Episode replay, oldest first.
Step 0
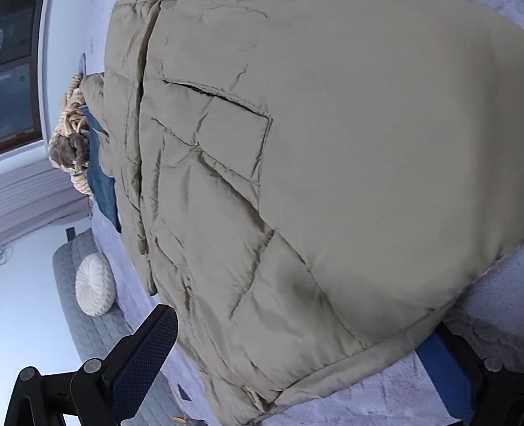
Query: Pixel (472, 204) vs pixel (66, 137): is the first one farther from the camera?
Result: No.
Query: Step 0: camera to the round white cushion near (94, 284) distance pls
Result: 134.4 cm.
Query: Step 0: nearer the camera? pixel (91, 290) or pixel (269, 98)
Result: Pixel (269, 98).
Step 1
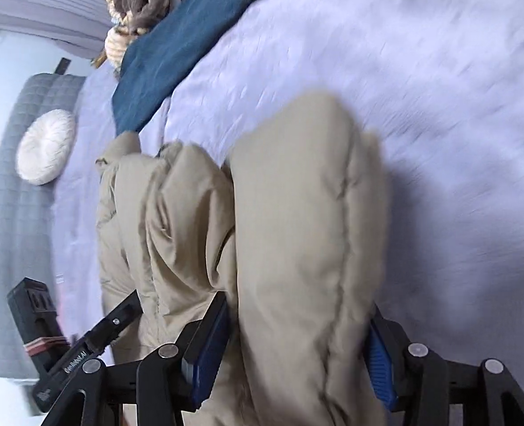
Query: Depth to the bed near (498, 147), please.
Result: 11.5 cm.
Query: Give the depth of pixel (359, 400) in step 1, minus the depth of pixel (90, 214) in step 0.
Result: -228.4 cm.
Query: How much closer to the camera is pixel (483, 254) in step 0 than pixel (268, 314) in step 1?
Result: 3.0 cm.
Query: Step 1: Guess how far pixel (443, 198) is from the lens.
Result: 13.3 cm.
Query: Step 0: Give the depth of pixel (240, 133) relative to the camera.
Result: 14.3 cm.
